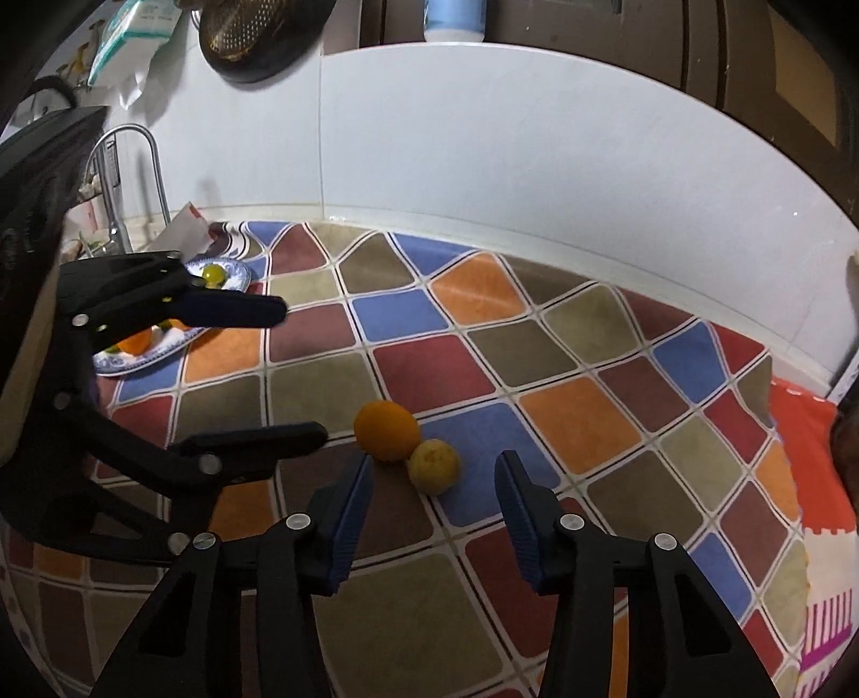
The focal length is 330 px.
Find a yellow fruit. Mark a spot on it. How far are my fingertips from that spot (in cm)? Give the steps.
Where the fingertips would meet: pixel (436, 460), depth: about 12.9 cm
Yellow fruit: pixel (434, 464), depth: about 14.8 cm
Ahead = object depth - fingertip depth = 14.8 - 12.9 = 1.9 cm
Right of the fingertips: about -0.1 cm
Down from the fingertips: about 0.7 cm
Total distance = sqrt(ahead^2 + right^2 + down^2) = sqrt(1.9^2 + (-0.1)^2 + 0.7^2) = 2.0 cm
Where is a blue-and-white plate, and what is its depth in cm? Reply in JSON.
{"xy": [168, 342], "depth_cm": 22.4}
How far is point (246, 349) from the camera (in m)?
0.233
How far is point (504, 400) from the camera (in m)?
0.211
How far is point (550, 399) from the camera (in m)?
0.214
